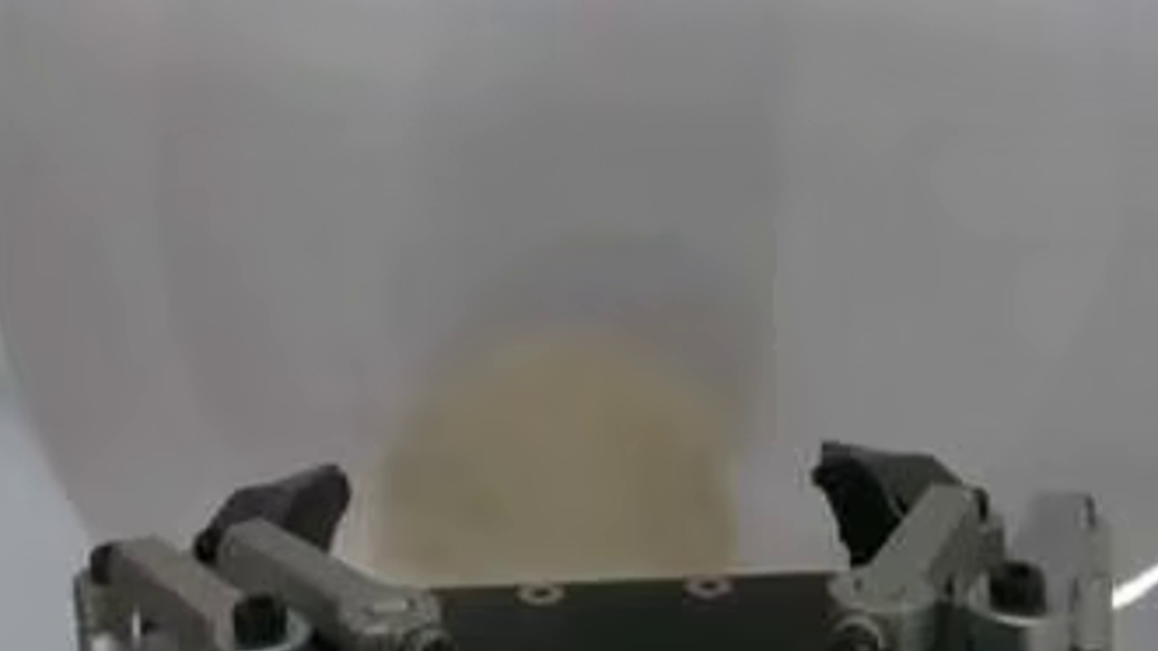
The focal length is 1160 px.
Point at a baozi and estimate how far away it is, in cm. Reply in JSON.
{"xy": [561, 456], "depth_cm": 25.0}
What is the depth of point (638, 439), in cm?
25.2
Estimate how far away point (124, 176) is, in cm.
25.5
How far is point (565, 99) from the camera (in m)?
0.26
